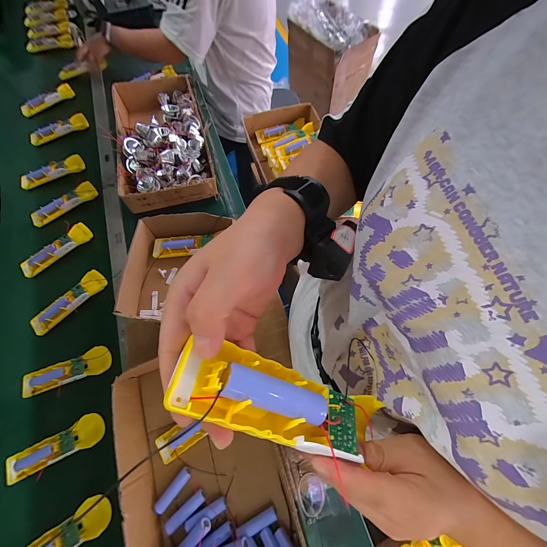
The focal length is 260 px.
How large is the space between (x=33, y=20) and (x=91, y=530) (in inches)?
67.35

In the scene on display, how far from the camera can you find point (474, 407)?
14.9 centimetres

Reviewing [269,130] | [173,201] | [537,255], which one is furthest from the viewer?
[269,130]

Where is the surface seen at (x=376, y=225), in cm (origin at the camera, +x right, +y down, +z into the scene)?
(7.6, -3.5, 19.4)

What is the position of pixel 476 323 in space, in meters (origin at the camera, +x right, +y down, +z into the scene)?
(0.112, 0.028, 0.146)

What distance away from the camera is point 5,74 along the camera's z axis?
3.756 feet

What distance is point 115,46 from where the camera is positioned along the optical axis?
849mm

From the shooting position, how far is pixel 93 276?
1.931 ft

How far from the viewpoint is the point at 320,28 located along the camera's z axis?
4.411 ft

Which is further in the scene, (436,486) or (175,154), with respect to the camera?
(175,154)

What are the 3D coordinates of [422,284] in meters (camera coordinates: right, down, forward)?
(0.095, 0.007, 0.168)

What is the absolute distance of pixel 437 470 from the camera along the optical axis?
0.173 meters

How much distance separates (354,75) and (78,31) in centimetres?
117.5

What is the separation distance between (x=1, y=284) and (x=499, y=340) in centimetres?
102.1

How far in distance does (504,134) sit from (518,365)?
0.119 m

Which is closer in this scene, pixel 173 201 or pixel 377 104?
pixel 377 104

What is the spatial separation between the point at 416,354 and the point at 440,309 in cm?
4.0

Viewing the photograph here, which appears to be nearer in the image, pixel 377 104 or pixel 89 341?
pixel 377 104

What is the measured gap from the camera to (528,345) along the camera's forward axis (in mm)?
132

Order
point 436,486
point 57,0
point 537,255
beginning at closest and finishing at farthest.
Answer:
point 537,255, point 436,486, point 57,0

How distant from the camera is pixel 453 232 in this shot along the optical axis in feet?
0.507

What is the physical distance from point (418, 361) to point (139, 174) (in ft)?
2.223

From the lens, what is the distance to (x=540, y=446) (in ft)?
0.428
